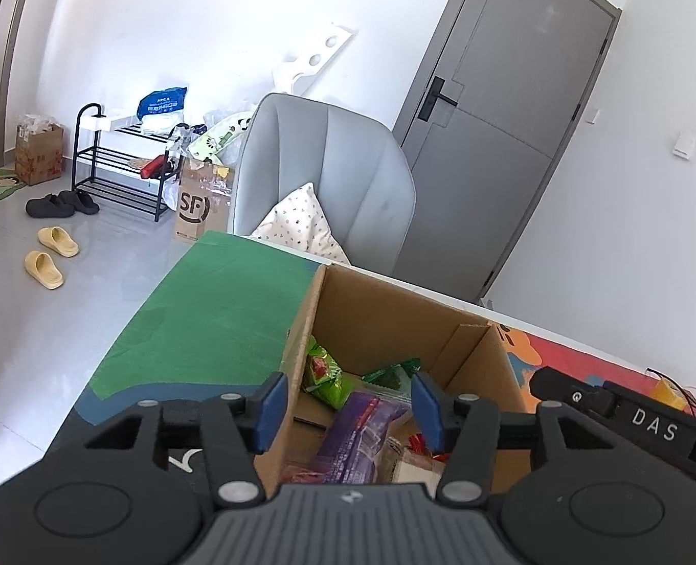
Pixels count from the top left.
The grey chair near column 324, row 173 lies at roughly 3ft from the camera.
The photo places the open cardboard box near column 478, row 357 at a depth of 1ft.
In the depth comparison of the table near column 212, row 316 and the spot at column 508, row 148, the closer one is the table near column 212, row 316.
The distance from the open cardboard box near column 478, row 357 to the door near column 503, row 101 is 6ft.
